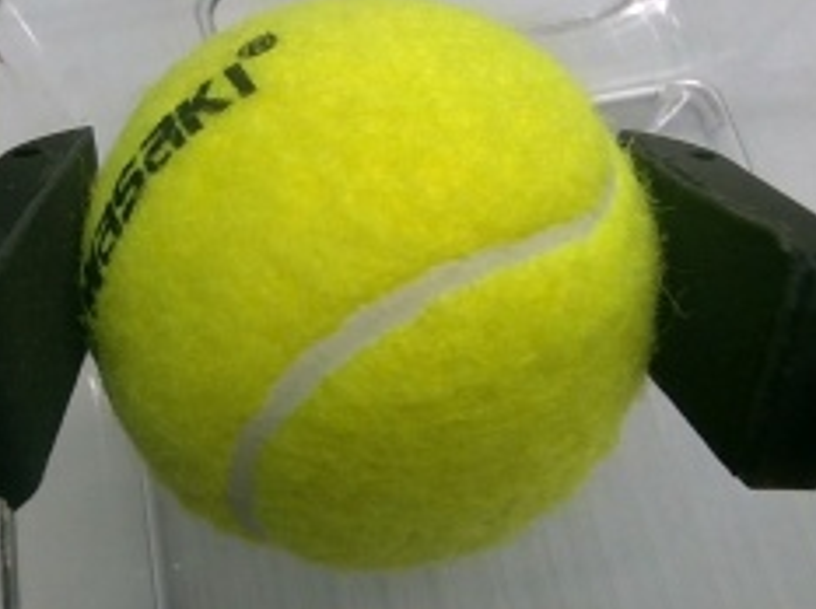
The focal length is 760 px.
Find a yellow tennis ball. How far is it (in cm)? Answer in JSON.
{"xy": [369, 278], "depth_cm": 7.2}
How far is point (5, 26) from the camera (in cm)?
12.3
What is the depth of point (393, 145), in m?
0.075
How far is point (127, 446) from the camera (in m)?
0.155
